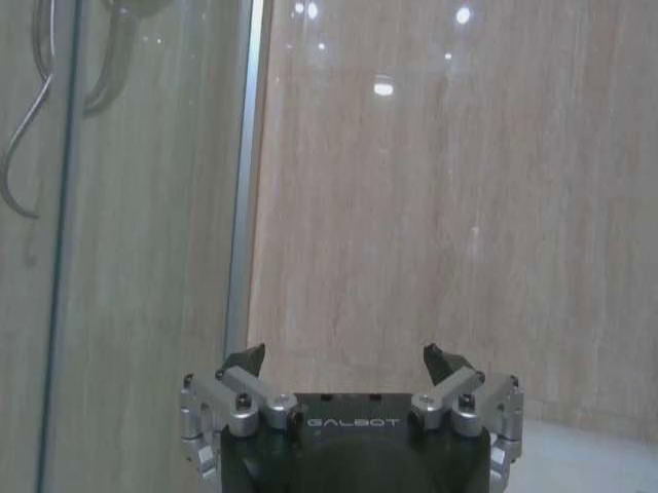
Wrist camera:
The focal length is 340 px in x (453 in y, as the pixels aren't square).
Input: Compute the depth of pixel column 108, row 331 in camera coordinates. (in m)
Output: about 0.368 m
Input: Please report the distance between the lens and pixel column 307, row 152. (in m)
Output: about 0.652 m
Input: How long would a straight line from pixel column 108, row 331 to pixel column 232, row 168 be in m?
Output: about 0.332 m
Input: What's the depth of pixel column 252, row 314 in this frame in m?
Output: about 0.657 m
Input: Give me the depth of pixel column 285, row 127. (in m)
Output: about 0.663 m
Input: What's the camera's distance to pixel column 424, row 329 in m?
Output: about 0.607 m
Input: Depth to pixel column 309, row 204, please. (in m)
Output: about 0.646 m
